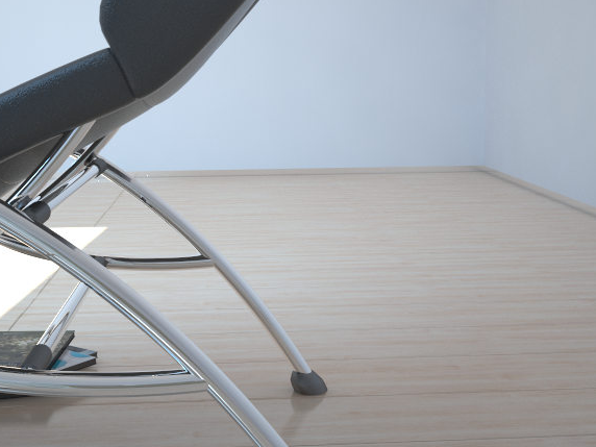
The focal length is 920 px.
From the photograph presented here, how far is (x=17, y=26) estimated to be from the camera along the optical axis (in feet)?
19.0

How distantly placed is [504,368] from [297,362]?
1.68 feet

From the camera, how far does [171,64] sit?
46.2 inches

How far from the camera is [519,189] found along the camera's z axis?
5286 mm

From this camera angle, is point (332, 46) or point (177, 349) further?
point (332, 46)

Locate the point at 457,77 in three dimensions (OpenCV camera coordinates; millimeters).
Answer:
(1053, -961, 6057)

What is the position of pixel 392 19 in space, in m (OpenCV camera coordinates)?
(0.61, -1.33, 5.96)

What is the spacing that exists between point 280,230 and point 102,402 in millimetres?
2087

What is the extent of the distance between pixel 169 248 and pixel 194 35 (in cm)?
252

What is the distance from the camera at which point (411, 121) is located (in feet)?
20.0

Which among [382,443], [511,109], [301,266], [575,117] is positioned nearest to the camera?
[382,443]

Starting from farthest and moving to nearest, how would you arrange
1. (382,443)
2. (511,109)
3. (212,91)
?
(212,91) > (511,109) > (382,443)

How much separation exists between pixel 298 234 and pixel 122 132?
242 cm

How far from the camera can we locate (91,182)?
18.8 feet

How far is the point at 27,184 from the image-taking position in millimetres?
1218

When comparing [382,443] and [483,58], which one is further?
[483,58]

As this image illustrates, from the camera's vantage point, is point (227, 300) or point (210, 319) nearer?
point (210, 319)

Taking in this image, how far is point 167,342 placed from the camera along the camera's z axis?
47.3 inches

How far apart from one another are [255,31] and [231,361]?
3984mm

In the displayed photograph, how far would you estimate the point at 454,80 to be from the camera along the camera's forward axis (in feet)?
19.9

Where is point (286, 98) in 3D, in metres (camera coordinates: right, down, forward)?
(-0.08, -0.82, 5.99)

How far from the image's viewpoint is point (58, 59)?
5838 mm

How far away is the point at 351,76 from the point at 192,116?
1072 millimetres
